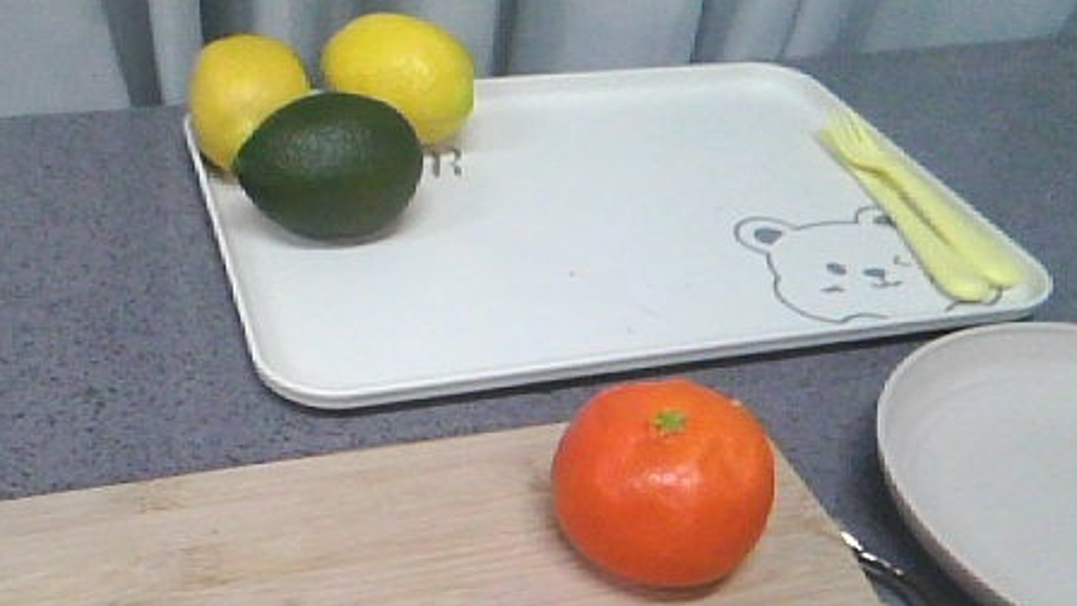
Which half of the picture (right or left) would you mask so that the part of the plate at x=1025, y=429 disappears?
Right
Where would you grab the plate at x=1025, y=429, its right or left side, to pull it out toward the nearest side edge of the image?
Right
